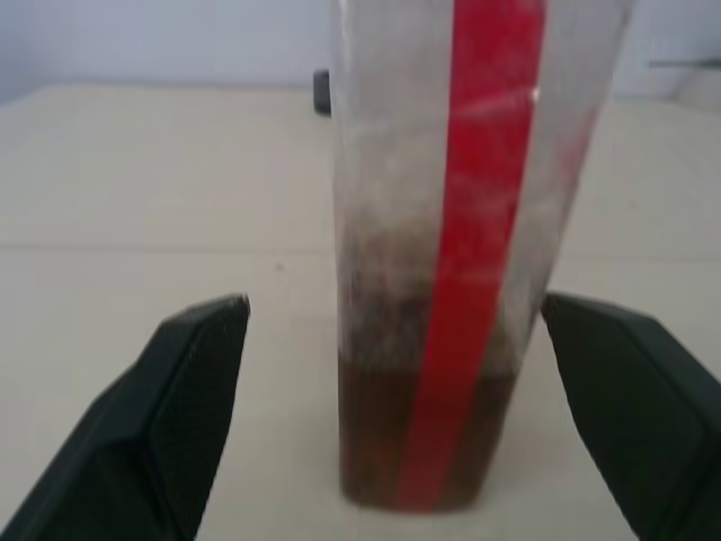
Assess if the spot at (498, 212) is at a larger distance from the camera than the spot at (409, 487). No
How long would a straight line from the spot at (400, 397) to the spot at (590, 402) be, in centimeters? 4.1
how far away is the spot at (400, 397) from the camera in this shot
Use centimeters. 10.4
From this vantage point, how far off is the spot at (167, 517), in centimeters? 6.2
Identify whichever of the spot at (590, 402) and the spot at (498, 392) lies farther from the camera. spot at (498, 392)
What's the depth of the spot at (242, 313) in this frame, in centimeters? 9.5
